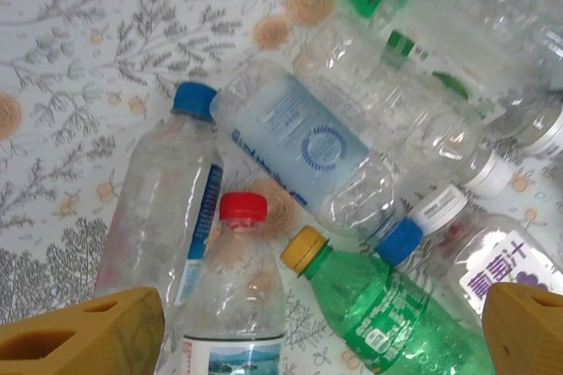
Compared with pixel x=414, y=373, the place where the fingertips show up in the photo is higher.
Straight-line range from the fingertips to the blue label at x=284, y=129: 167 mm.
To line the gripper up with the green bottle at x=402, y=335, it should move 47 mm right and 115 mm down.
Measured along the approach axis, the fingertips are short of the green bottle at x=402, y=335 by 89 mm.
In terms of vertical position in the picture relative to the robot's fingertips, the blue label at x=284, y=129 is further up.
